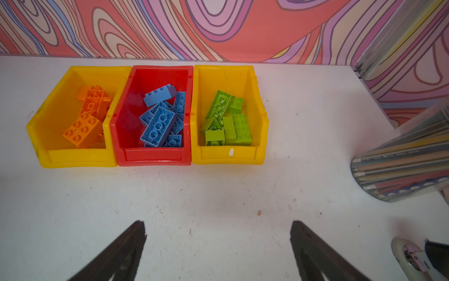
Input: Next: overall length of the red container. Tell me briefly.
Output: 184mm, roughly.
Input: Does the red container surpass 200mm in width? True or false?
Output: false
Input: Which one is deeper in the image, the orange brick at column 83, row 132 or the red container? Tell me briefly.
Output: the red container
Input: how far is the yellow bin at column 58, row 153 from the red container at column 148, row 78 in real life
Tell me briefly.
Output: Around 193mm.
